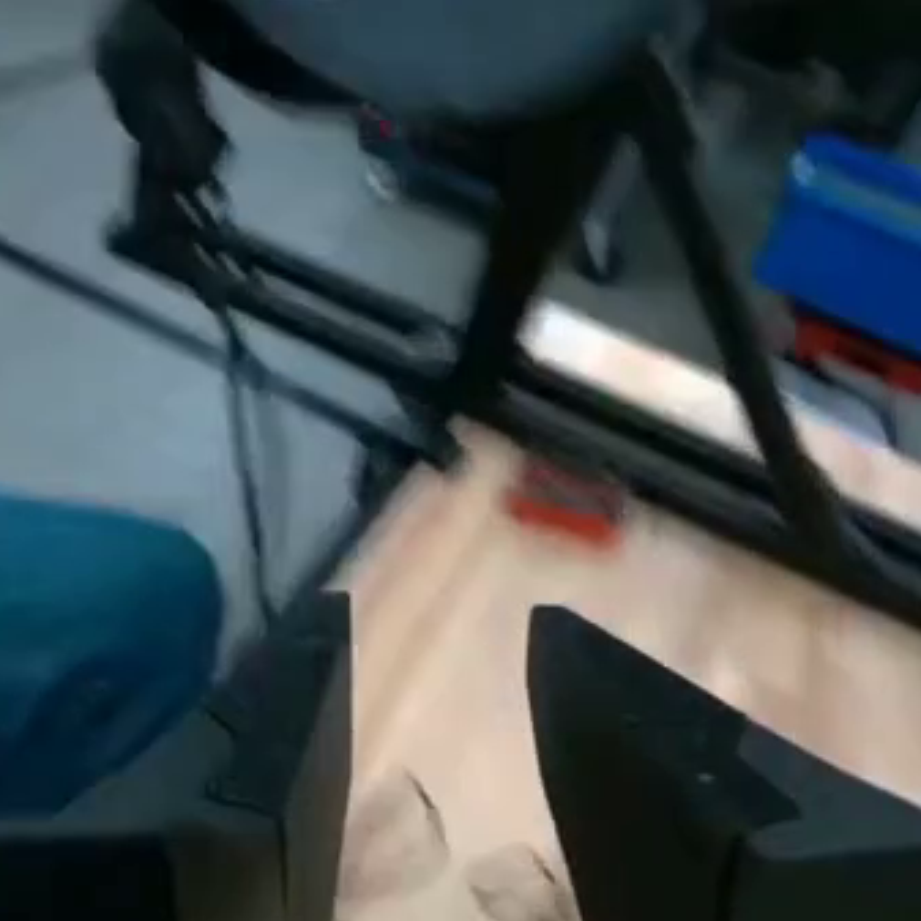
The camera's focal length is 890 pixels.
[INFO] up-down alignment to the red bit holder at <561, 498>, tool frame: Down: 12.9 cm
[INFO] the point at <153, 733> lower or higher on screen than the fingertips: Lower
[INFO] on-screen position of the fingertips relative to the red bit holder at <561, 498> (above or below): Below
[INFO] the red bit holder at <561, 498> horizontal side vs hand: Right
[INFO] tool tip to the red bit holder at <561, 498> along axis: 37.5 cm
